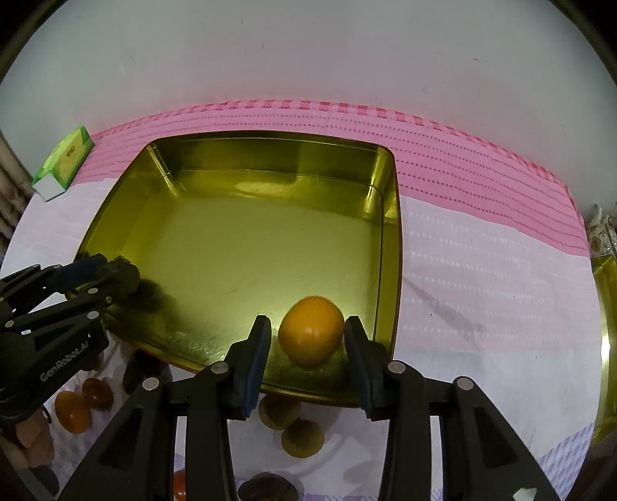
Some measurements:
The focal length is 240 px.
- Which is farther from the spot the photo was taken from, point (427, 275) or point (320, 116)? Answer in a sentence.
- Between point (427, 275) and point (320, 116), the object deeper in the scene is point (320, 116).
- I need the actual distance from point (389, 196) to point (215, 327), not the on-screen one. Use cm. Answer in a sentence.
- Measured in 3D, the distance from point (389, 196) to point (215, 327) is 15.6 cm.
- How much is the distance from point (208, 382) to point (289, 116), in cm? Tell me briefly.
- Straight-line distance, point (208, 382) to point (289, 116): 29.9 cm.
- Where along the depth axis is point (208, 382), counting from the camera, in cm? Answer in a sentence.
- The estimated depth of point (208, 382) from the camera is 6.8 cm.
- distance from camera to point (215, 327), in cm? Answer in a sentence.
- Point (215, 327) lies at roughly 15.4 cm from the camera.
